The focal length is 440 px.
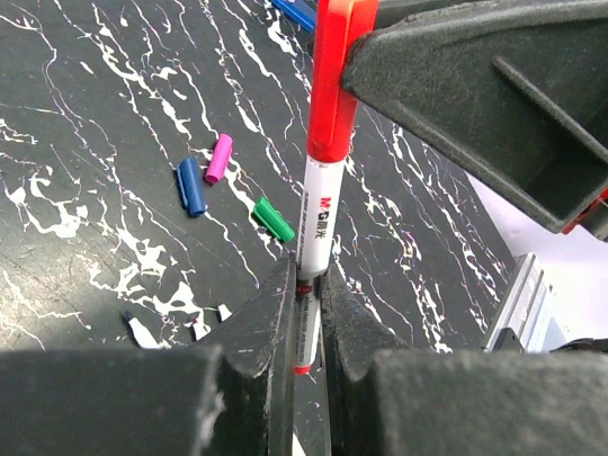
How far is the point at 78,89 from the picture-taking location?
294 mm

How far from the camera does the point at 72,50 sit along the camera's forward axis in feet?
0.987

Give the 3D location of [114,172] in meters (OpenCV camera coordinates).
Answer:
(-0.124, -0.036, 0.292)

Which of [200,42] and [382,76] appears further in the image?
[200,42]

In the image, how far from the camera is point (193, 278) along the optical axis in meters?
0.303

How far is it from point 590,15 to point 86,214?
0.266m

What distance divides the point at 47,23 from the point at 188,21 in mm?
121

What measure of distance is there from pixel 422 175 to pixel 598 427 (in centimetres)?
55.5

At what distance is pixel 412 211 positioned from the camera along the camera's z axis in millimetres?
517

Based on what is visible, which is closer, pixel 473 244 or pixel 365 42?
pixel 365 42

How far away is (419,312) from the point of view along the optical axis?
0.457m

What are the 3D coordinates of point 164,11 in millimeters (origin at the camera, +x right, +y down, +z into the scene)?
(-117, -182, 369)

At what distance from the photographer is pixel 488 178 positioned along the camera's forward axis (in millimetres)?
111

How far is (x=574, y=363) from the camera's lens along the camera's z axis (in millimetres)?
34

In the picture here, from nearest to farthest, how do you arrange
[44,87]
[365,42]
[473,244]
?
[365,42] < [44,87] < [473,244]

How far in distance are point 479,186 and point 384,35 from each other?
0.639m

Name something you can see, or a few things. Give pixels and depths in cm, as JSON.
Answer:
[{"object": "red pen", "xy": [319, 208], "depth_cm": 12.1}]

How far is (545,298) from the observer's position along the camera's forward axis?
0.679 meters
